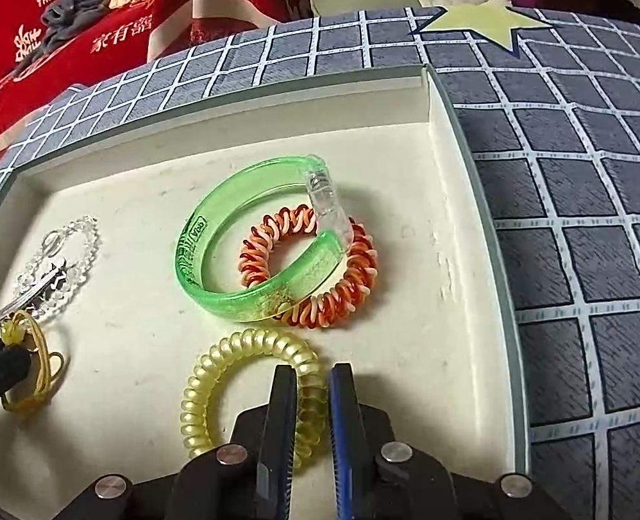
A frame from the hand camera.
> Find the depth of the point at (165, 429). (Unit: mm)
about 131 mm
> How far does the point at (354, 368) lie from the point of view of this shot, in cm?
about 13.3 cm
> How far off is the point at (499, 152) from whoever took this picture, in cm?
about 17.7 cm
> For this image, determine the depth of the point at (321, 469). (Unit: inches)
about 4.5 in
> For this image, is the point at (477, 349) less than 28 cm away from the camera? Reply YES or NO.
YES
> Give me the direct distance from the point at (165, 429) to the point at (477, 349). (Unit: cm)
about 11.7 cm
